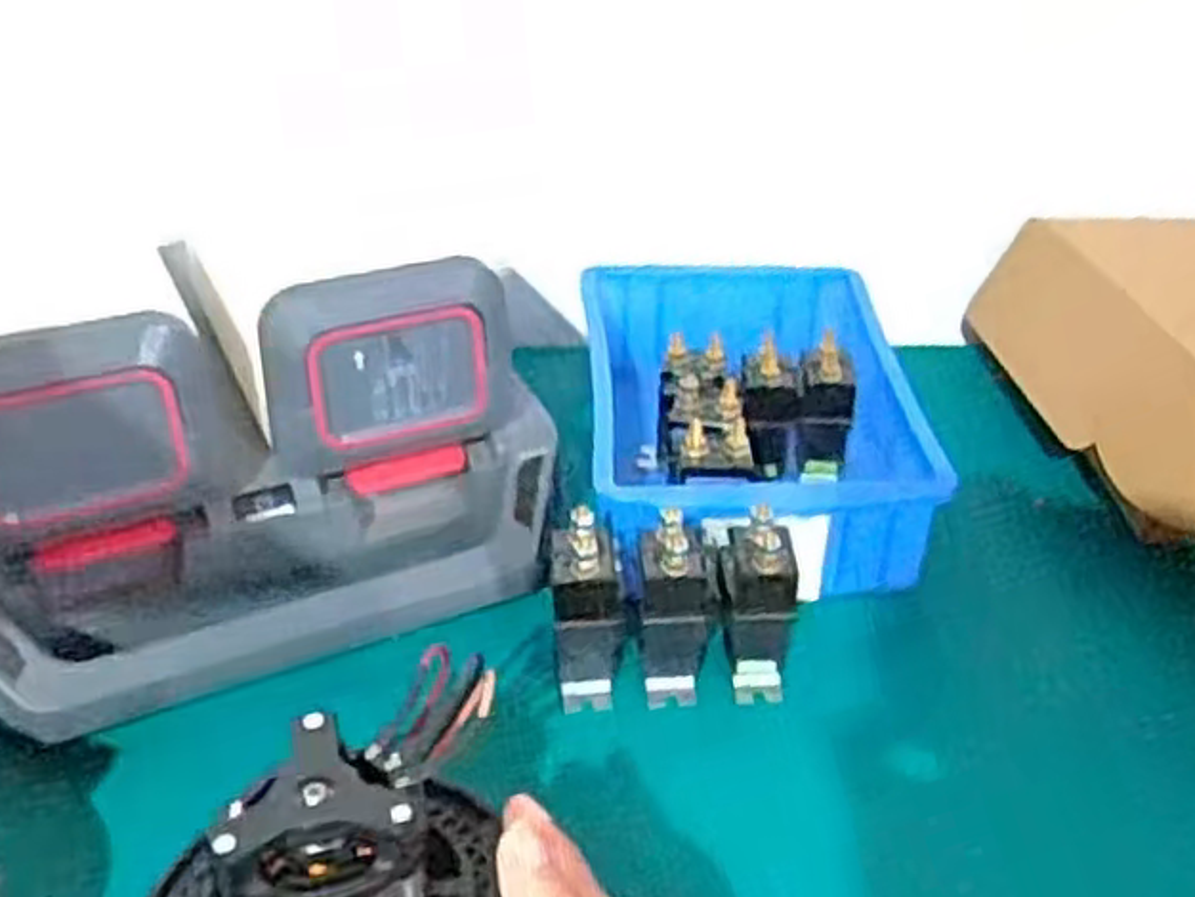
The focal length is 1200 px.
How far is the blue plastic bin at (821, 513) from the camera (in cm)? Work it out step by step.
Edge pixels: (590, 471), (957, 473)
Real span: about 20.8 cm
Span in pixels = sqrt((957 - 590)^2 + (473 - 471)^2) = 367 px
Distance from the camera = focal length * real span / span in pixels = 1200 * 20.8 / 367 = 68.0 cm
